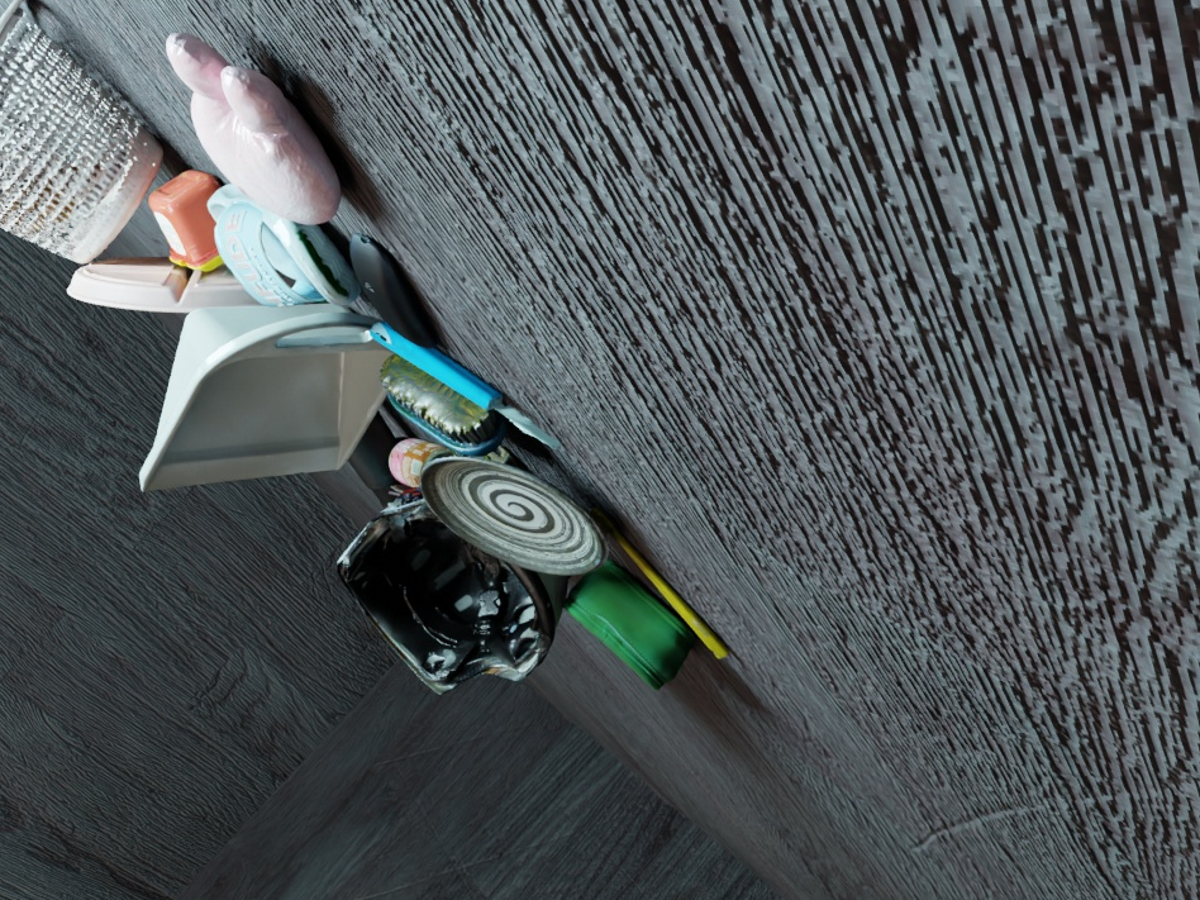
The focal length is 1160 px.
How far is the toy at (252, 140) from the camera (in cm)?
76.8
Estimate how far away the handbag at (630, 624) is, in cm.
115.2
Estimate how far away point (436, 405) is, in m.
0.99
